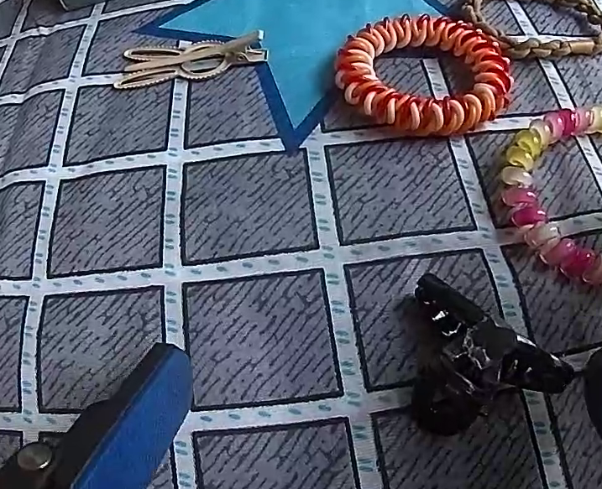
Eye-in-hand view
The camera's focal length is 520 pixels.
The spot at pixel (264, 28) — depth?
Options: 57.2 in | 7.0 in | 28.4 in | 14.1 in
7.0 in
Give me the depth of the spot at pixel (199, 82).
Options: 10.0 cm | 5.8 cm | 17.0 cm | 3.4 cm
17.0 cm
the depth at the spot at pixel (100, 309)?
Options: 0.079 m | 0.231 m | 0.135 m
0.135 m
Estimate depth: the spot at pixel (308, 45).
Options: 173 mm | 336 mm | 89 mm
173 mm
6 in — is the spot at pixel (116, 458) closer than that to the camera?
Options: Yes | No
Yes
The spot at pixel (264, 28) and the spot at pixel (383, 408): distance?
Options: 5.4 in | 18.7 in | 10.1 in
5.4 in
